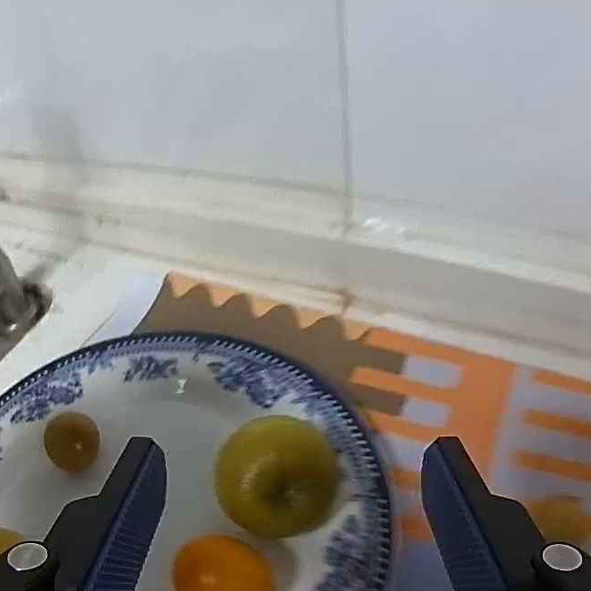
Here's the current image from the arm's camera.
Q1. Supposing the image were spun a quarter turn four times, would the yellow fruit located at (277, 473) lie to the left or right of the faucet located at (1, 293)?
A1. right

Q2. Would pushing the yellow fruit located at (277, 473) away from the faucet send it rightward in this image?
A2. yes

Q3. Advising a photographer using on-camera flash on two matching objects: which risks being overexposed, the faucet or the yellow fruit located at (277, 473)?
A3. the yellow fruit

